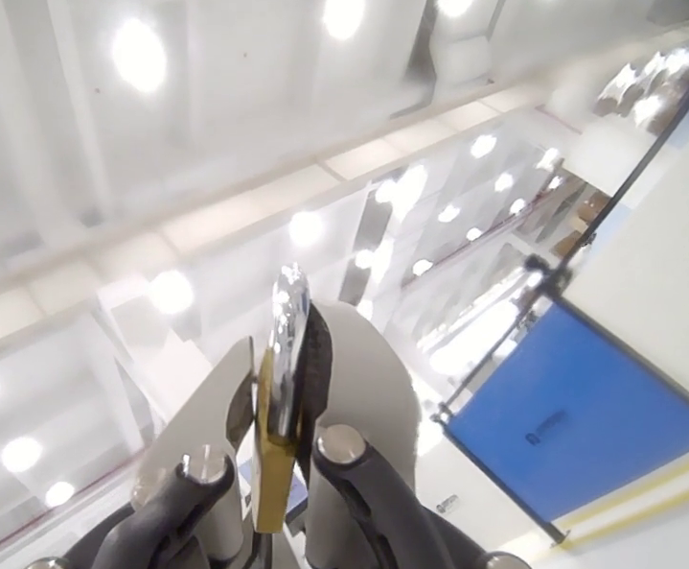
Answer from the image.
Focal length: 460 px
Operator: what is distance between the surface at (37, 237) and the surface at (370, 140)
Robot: 11.4 ft
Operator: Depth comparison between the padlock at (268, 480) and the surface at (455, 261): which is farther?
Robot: The surface at (455, 261)
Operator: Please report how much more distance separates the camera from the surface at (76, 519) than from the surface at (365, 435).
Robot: 17.2 ft
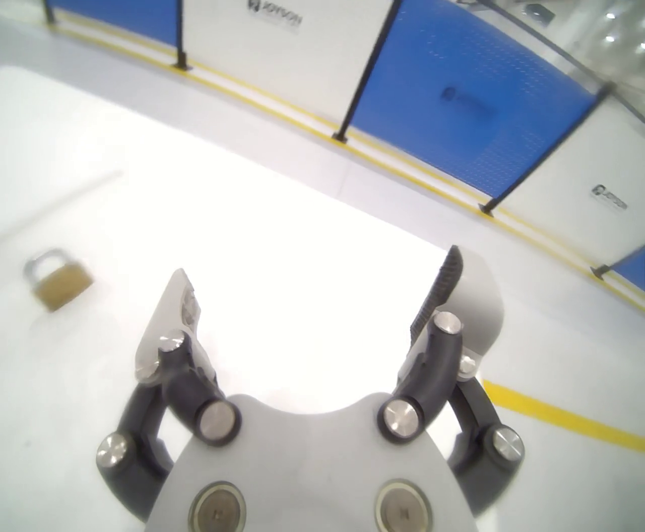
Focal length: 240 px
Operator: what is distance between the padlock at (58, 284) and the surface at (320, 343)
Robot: 0.9 ft
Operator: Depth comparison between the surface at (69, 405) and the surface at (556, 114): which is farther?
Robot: The surface at (556, 114)
